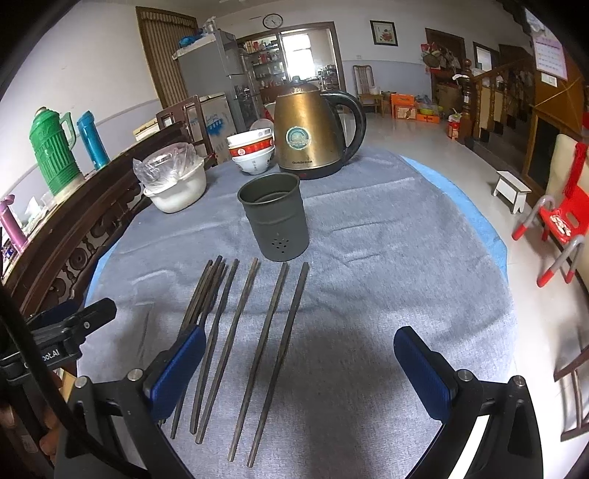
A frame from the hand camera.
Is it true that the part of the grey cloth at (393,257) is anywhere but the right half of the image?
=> no
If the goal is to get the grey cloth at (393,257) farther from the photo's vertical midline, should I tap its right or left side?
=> left
